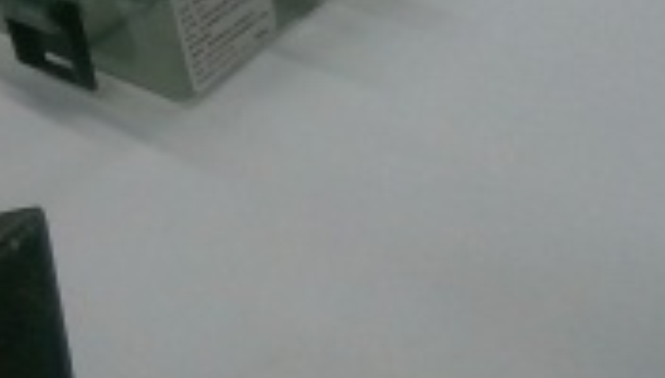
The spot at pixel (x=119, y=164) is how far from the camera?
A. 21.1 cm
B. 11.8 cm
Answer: A. 21.1 cm
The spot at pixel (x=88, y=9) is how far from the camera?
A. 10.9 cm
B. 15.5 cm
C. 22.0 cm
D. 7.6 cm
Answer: C. 22.0 cm
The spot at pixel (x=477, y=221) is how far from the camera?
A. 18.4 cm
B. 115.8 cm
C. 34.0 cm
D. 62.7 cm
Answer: A. 18.4 cm
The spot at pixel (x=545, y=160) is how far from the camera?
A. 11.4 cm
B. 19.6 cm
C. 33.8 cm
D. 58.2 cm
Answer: B. 19.6 cm
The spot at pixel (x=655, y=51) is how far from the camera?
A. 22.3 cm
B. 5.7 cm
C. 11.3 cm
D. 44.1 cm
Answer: A. 22.3 cm
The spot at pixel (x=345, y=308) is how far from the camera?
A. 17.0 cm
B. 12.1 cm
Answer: A. 17.0 cm
